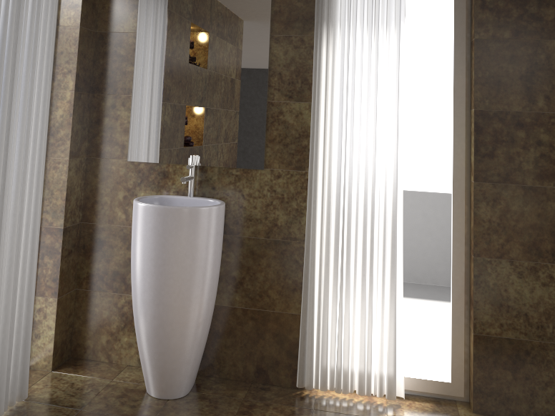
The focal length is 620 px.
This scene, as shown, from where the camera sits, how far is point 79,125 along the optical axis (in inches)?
131

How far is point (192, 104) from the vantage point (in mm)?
3336

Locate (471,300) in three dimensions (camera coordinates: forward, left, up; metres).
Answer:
(3.29, -0.95, -0.43)

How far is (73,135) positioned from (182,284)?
3.29 ft

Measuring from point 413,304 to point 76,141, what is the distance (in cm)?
301

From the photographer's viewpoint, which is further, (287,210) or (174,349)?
(287,210)

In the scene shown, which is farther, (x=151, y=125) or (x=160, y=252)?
(x=151, y=125)

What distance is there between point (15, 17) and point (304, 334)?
2053mm

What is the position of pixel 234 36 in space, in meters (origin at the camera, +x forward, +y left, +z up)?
(3.25, 0.23, 0.91)

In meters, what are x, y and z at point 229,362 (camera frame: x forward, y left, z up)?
(3.48, 0.25, -0.77)

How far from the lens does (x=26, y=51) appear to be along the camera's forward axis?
8.79 feet

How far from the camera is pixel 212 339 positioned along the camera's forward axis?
3.48 m

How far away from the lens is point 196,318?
10.2 ft

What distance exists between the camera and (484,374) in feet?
10.7

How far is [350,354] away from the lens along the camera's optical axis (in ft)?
11.0

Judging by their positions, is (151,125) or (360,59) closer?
(360,59)

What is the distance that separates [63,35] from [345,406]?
7.69 ft

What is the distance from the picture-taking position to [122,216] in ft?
11.4

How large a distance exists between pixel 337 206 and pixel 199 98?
925 mm

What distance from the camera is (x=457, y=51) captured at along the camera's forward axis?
3184 mm

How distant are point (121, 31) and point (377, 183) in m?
1.63
